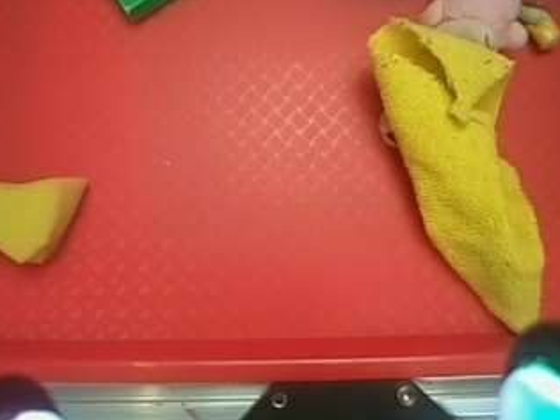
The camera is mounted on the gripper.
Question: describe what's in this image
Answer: A crumpled yellow cloth lies on a textured red surface near a pink soft-looking object, with a yellow block-like piece at the left and part of a green object at the top.

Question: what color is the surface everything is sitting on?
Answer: Red

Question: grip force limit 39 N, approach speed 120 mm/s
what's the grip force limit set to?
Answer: The grip force limit is 39 N.

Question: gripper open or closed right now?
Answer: Open

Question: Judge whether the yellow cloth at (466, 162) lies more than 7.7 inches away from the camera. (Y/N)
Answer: Y.

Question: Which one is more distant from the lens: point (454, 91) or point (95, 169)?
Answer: Point (95, 169).

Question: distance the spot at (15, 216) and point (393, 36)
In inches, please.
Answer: 7.6 inches.

